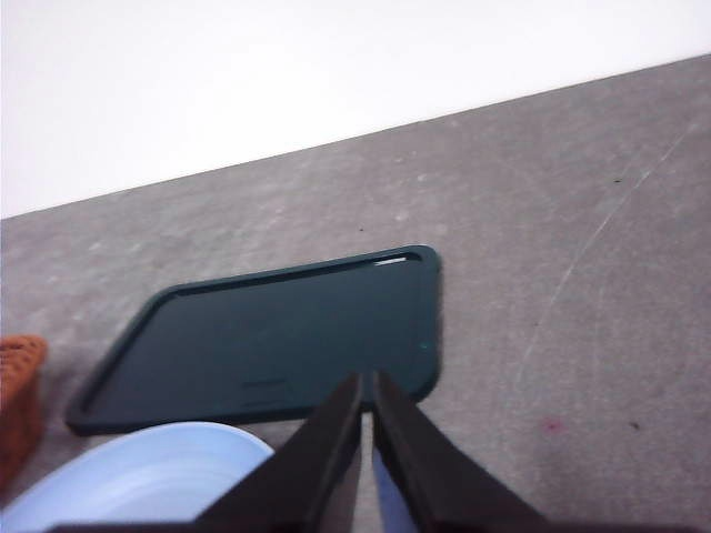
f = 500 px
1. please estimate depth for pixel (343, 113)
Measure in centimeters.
I'd say 71.6cm.
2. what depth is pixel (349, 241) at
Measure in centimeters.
It's roughly 46.7cm from the lens.
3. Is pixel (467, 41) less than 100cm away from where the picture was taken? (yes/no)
Yes
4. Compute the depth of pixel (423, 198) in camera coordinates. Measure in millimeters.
It's 504mm away.
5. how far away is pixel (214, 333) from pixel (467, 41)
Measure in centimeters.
Roughly 49.0cm in a straight line.
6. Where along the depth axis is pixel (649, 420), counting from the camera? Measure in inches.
Somewhere near 9.5in.
